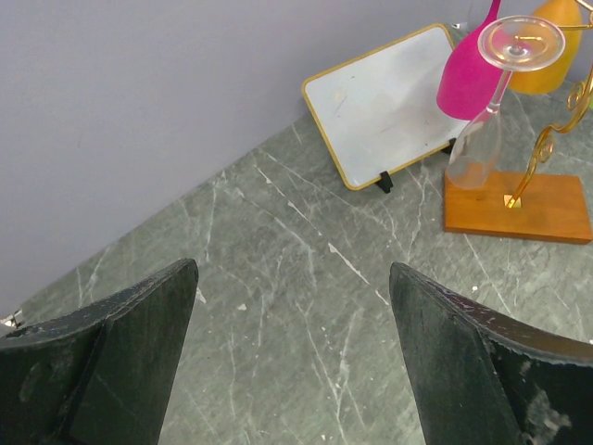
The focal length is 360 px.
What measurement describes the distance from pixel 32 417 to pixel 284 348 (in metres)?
0.506

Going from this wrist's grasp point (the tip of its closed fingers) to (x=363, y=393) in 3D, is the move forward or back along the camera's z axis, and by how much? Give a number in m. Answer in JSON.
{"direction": "forward", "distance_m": 0.350}

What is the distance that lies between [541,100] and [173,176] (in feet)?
2.412

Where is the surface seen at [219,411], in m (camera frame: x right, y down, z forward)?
(-0.109, 0.266, 0.514)

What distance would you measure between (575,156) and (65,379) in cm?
80.1

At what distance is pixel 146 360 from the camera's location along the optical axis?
104 millimetres

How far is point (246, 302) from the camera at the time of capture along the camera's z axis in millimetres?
591

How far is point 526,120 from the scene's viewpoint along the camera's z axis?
2.276 ft

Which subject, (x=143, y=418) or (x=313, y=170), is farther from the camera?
(x=313, y=170)

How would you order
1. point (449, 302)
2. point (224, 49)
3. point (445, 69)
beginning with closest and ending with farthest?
point (449, 302) → point (445, 69) → point (224, 49)

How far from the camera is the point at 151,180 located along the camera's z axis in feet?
2.136

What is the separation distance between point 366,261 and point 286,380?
221 mm

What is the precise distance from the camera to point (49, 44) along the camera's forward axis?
1.406 feet

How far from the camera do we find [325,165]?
0.709 m

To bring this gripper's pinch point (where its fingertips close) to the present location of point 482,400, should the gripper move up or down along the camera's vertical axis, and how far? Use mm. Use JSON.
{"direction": "down", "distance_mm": 17}

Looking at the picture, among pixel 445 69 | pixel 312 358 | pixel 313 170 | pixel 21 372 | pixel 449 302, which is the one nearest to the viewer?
pixel 21 372

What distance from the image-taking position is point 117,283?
25.34 inches

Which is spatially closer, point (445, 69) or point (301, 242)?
point (445, 69)

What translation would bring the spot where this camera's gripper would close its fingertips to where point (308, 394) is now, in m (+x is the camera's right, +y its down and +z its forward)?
(0.016, 0.220, 0.359)

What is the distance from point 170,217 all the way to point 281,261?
24.6cm

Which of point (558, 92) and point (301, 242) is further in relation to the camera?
point (558, 92)

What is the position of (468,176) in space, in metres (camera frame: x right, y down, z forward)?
(0.276, -0.077, 0.576)

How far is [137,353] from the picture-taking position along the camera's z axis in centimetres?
9.7

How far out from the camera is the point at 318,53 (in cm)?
69.2

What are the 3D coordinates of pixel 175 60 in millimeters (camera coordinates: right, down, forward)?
(-178, -244, 534)

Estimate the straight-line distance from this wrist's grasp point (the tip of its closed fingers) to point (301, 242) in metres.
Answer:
0.482

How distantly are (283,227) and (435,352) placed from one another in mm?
554
